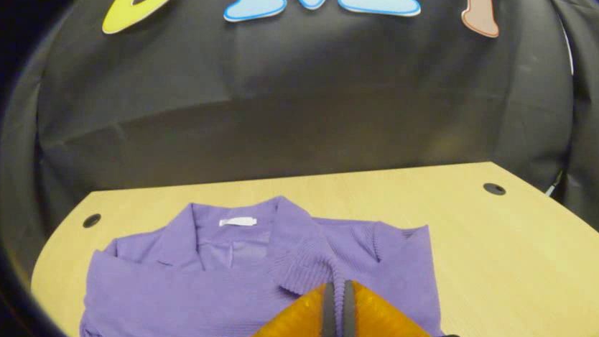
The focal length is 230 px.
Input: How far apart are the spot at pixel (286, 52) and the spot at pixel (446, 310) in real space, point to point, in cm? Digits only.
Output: 49
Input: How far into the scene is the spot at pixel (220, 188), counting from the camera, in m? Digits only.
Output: 0.47
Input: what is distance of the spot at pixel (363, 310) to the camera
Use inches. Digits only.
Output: 3
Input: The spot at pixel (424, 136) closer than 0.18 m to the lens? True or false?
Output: false
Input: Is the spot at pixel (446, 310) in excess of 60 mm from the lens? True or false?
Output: true
